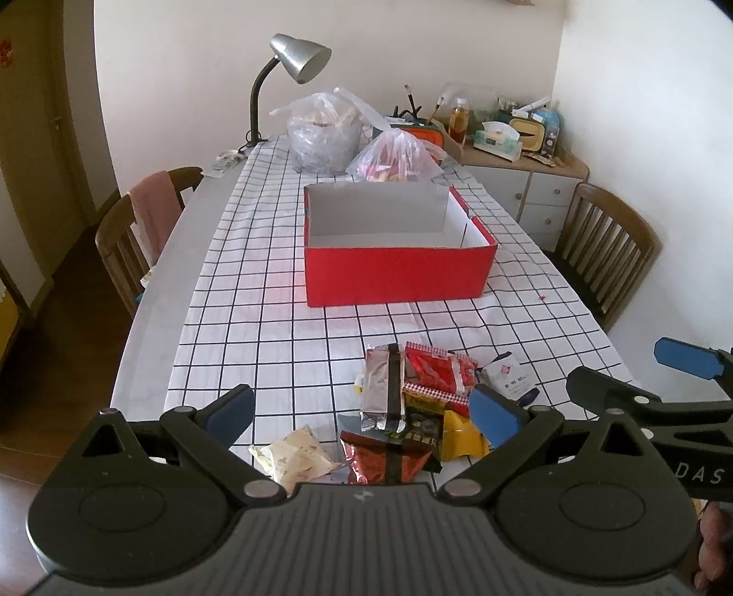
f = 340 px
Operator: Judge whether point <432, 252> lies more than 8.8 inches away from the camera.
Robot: Yes
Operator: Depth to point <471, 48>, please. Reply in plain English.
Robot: It's roughly 37.7 inches from the lens.
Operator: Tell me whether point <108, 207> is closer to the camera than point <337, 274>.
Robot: No
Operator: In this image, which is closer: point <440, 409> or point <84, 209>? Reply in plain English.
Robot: Point <440, 409> is closest.
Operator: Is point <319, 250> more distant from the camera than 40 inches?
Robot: No
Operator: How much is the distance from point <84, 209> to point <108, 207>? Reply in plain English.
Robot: It comes to 10.2 inches.
